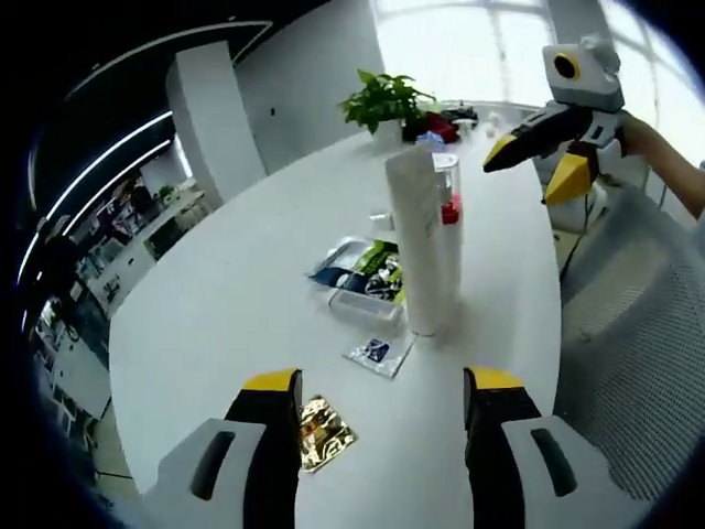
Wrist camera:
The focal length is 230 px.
distance camera the spot at pixel column 193, row 166
a) 75 in
b) 37 in
c) 150 in
a) 75 in
Please compute the straight-line distance between the small blue sachet at pixel column 378, row 352 and the gold sachet at pixel column 322, row 432.
a) 4 in
b) 2 in
a) 4 in
Is the small blue sachet at pixel column 378, row 352 nearer the camera than the gold sachet at pixel column 322, row 432 is?
a) No
b) Yes
a) No
I want to know how far the white table at pixel column 220, row 320 is from the potted plant at pixel column 388, row 101.
a) 17 in
b) 35 in
c) 73 in
d) 150 in
b) 35 in
